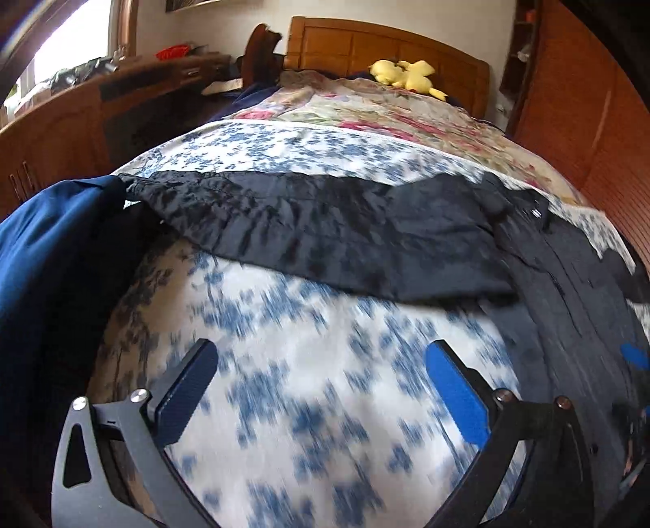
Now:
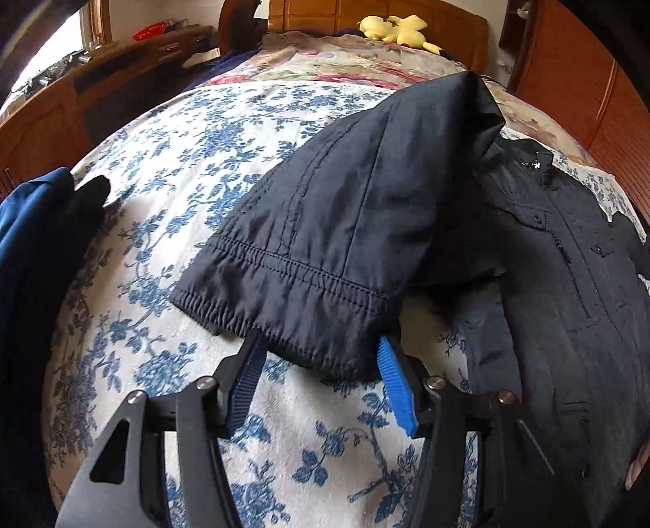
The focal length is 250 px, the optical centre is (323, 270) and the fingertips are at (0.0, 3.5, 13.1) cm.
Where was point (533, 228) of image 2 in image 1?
[533, 268]
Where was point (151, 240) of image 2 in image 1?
[218, 264]
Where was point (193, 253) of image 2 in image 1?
[273, 280]
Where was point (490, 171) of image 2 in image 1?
[499, 221]
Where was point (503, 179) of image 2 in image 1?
[509, 227]
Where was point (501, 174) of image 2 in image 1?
[507, 222]
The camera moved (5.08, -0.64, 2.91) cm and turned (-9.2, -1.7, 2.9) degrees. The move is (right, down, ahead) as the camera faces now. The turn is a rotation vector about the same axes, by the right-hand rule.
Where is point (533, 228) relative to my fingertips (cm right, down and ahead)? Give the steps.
Same point in image 1: (533, 268)
Lens distortion: too large to triangulate
Estimated depth ≈ 16.1 cm
Right of the camera ≈ 18.6 cm
Down from the camera ≈ -3.7 cm
From the fingertips = (right, down, depth) − fingertips = (18.6, -3.7, 16.1) − (0.0, 3.5, 13.1) = (18.6, -7.2, 3.0) cm
Between the fingers? no
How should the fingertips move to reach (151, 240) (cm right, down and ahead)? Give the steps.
Same point in image 1: (218, 264)
Lens distortion: too large to triangulate
Estimated depth ≈ 14.9 cm
Right of the camera ≈ -12.4 cm
Down from the camera ≈ -2.1 cm
From the fingertips = (right, down, depth) − fingertips = (-12.4, -2.1, 14.9) − (0.0, 3.5, 13.1) = (-12.4, -5.6, 1.8) cm
Between the fingers? no
